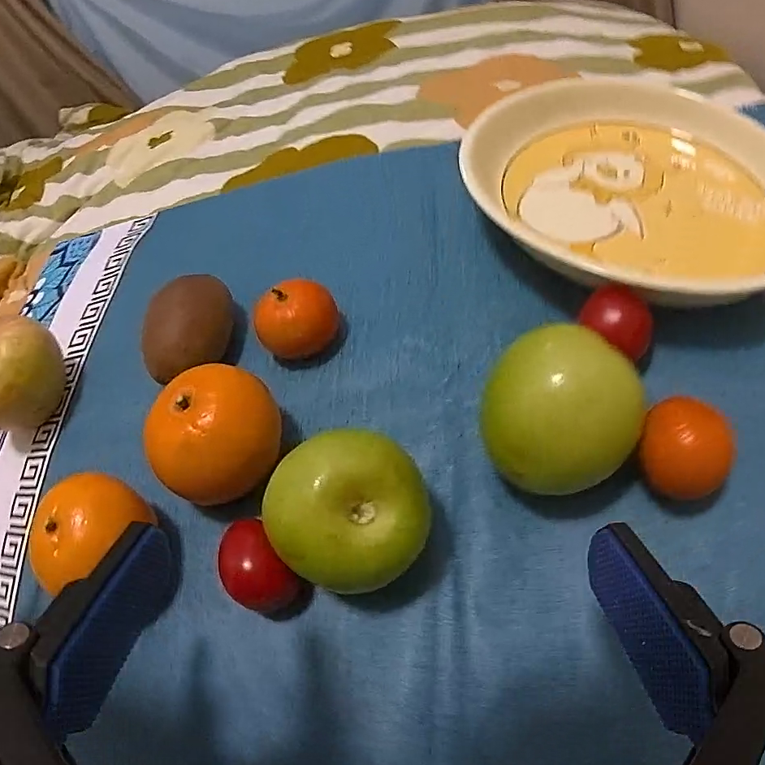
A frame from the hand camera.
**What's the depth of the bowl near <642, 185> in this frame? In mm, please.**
234 mm

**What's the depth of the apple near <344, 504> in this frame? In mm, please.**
143 mm

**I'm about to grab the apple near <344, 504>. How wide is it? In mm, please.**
50 mm

